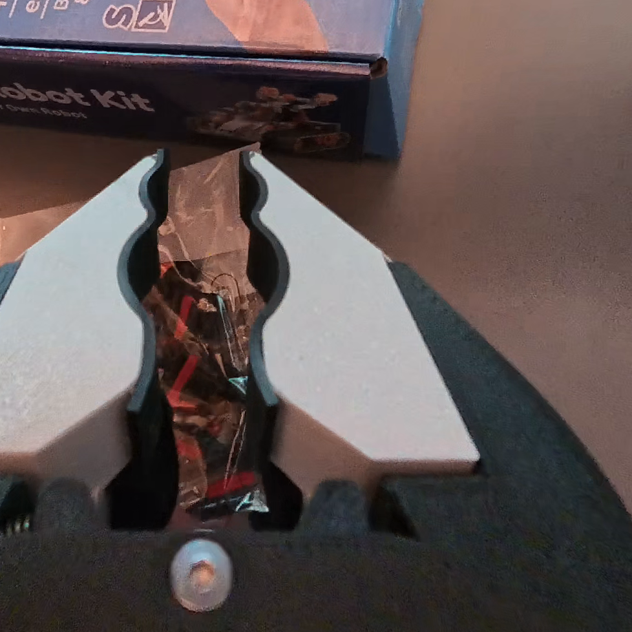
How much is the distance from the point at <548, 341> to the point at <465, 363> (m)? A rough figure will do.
0.11 m
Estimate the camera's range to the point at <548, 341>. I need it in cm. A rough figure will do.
19 cm
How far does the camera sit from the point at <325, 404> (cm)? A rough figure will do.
7 cm
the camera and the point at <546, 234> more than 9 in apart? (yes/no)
No
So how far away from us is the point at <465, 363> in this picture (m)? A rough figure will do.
0.08 m
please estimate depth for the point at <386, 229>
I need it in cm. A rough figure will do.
19 cm
